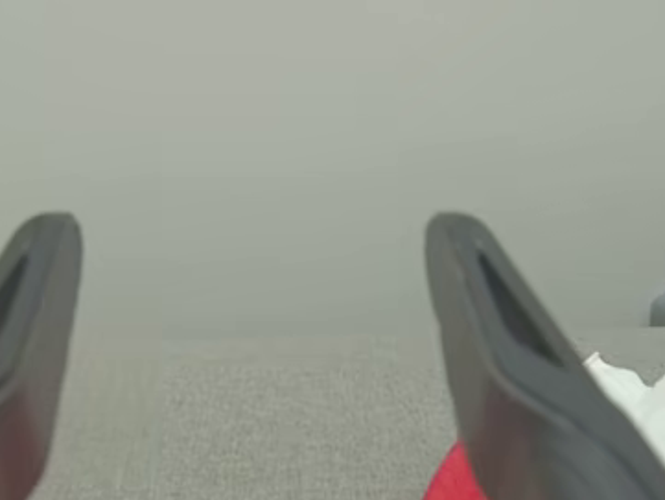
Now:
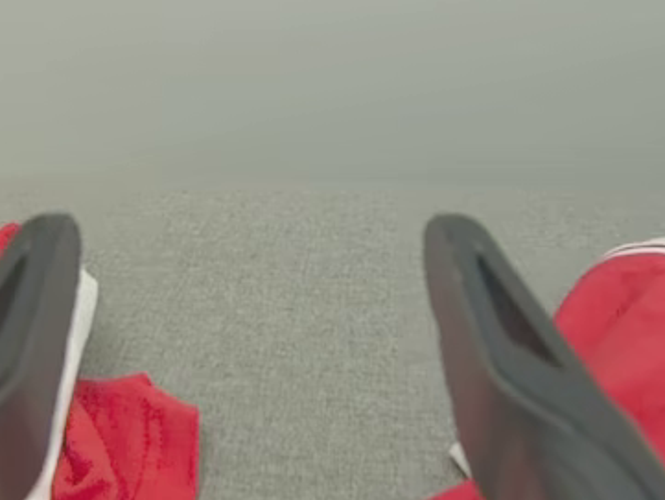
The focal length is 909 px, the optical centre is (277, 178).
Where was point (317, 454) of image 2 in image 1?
out of view
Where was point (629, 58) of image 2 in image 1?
[516, 190]
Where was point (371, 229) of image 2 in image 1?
[261, 397]
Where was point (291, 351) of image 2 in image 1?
out of view
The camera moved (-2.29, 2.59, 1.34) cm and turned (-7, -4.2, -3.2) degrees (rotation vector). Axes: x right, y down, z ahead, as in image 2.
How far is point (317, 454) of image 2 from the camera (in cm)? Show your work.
In image 1: out of view, so can't triangulate
Depth ≈ 27.7 cm
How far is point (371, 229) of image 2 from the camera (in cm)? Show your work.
In image 1: (261, 397)
Lens distortion: small
Without the rotation = (261, 397) rotated by (7, 4.2, 3.2) degrees = (318, 283)
Parallax in y = 283 − 229 = 54 px
Pixels from centre = 283 − 178 = 105 px
Depth = (focal length × move down − pixels from centre × move ahead) ÷ parallax = (909 × 2.59 − 105 × 1.34) ÷ 54 = (2354.31 − 140.7) ÷ 54 = 2213.61 ÷ 54 = 41.0 cm
